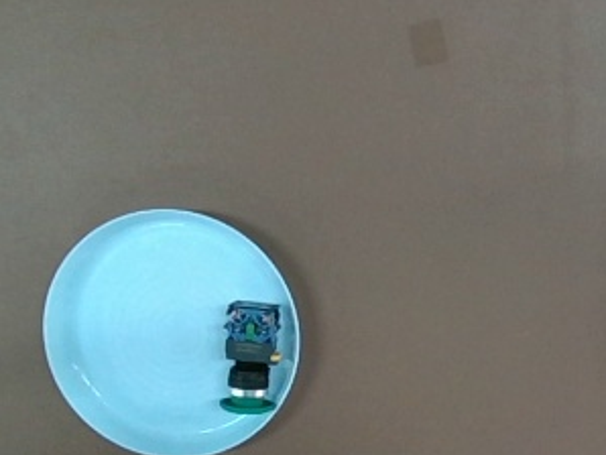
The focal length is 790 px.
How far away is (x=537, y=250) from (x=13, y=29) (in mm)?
402

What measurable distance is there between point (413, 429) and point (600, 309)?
167 millimetres

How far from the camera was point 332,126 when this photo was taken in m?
0.576

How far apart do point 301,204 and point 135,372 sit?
179 mm

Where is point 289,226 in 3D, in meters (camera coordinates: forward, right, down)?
(0.586, -0.008, 0.000)

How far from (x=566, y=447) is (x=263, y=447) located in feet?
0.762

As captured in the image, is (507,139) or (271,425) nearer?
(507,139)

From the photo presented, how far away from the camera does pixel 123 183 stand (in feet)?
1.973

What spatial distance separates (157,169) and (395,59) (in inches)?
7.38

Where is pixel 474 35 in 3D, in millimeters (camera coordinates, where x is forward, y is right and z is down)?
(556, 121, -134)

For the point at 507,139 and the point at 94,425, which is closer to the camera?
the point at 507,139

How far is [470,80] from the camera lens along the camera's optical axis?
1.833 feet

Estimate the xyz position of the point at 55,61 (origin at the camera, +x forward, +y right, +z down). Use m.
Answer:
(0.602, -0.170, -0.114)

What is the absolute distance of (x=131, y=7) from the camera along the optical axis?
591 mm

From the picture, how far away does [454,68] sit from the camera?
1.837 feet

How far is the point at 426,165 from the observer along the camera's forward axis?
1.862 feet

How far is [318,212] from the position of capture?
58.2cm

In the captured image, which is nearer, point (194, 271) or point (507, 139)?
point (507, 139)

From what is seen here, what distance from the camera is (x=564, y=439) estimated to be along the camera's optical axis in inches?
22.26

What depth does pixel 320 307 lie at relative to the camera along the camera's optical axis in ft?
1.924

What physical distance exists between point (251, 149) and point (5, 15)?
0.630 ft
